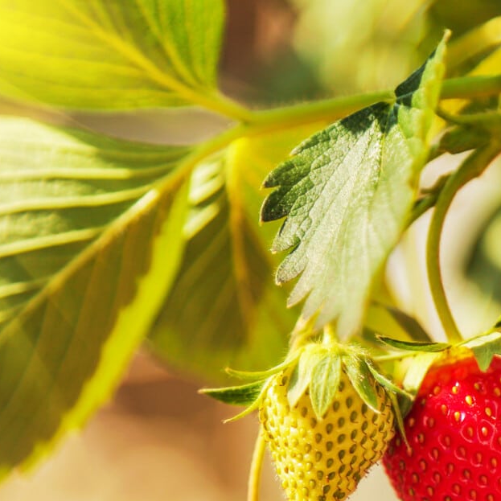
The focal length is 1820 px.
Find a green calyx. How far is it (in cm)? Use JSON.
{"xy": [316, 379], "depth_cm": 26.6}
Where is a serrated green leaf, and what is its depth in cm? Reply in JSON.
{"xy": [10, 292], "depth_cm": 31.2}
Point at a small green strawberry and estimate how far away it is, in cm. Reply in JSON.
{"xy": [321, 422], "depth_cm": 26.5}
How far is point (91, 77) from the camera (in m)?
0.302
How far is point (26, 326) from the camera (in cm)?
31.3
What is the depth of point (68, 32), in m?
0.293
